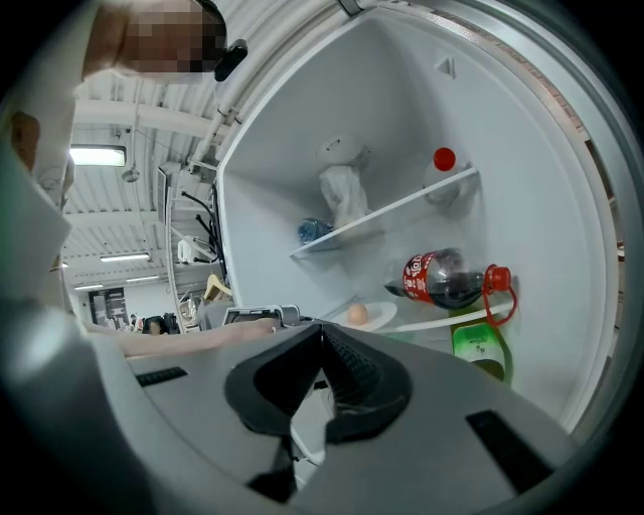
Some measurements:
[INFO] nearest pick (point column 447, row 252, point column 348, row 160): point column 447, row 252
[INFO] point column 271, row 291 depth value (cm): 31.2
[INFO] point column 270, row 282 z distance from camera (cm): 31.7
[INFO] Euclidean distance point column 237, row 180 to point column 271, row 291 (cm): 27.6
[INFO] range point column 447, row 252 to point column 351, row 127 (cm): 31.7
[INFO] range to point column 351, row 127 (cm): 27.2
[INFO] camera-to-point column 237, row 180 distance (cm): 32.1
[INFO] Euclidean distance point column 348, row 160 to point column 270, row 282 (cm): 35.9
